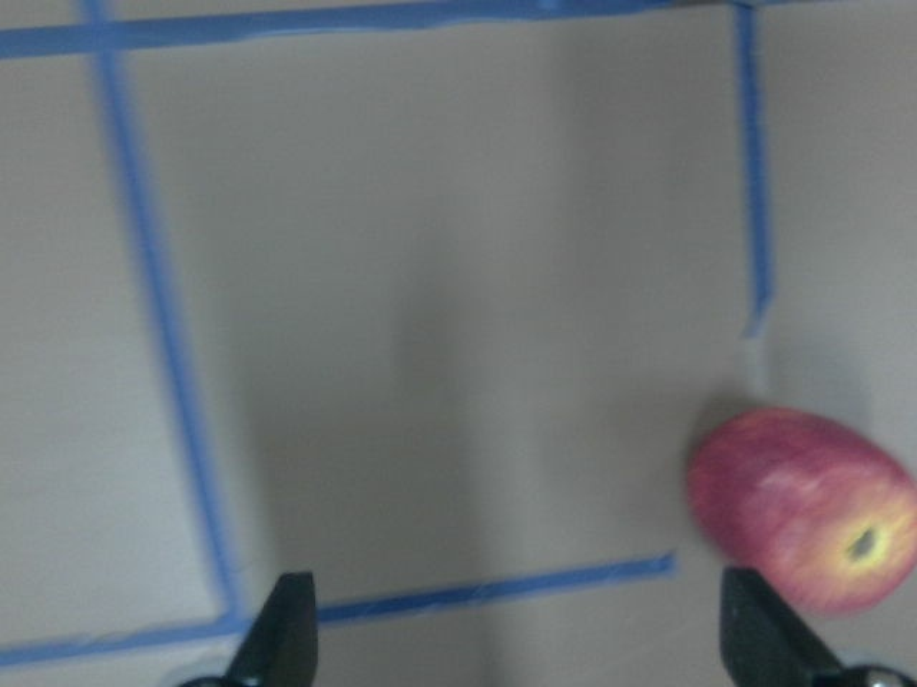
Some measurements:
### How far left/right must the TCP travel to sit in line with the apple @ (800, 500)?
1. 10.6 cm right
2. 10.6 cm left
1

